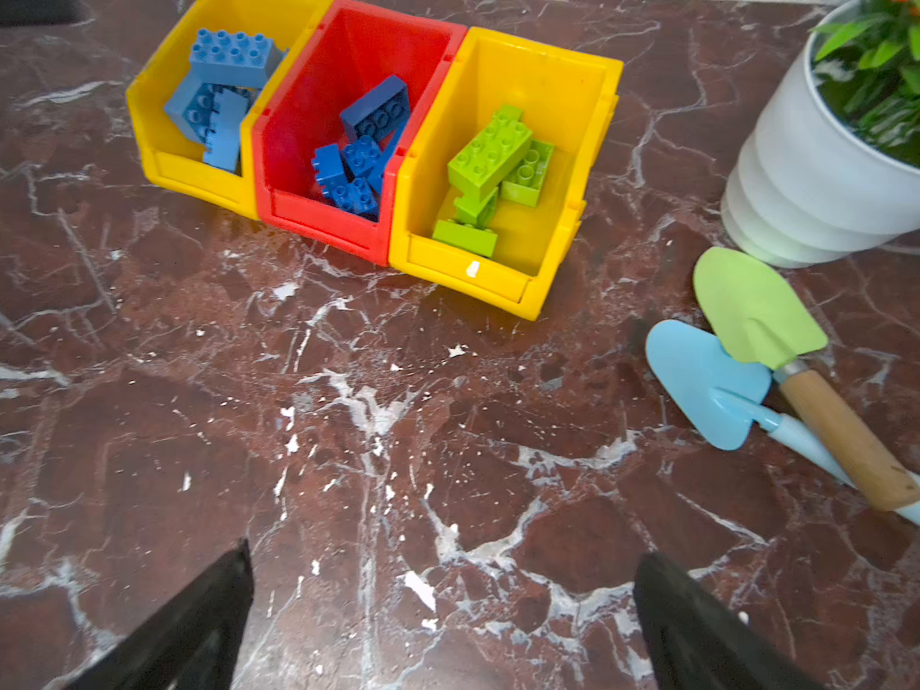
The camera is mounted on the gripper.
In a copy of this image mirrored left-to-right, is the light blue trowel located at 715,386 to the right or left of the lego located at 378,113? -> Left
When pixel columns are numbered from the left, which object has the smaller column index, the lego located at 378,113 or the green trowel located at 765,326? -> The lego
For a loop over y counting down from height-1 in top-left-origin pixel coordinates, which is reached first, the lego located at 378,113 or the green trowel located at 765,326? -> The green trowel
